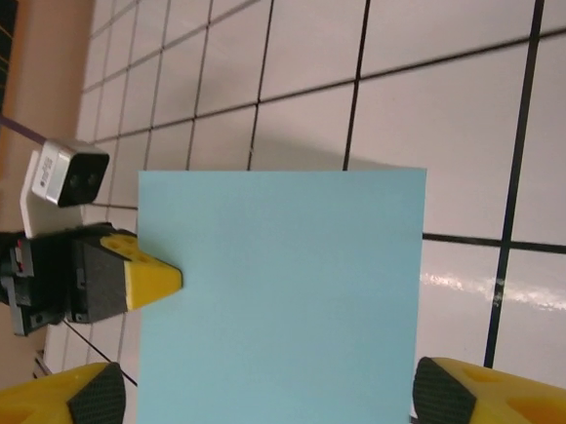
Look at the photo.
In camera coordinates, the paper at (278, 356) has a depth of 258 millimetres.
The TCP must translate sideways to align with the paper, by 10 millimetres right.
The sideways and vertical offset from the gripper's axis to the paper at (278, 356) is 10 millimetres right and 114 millimetres down.
